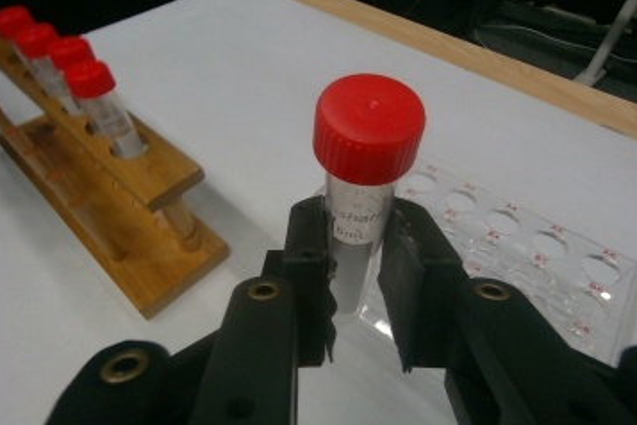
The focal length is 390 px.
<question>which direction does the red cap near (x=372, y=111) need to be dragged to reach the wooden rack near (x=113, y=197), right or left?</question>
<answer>left</answer>
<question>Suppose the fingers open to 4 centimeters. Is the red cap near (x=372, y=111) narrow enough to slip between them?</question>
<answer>yes</answer>
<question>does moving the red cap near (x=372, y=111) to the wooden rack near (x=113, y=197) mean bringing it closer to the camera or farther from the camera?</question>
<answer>farther</answer>
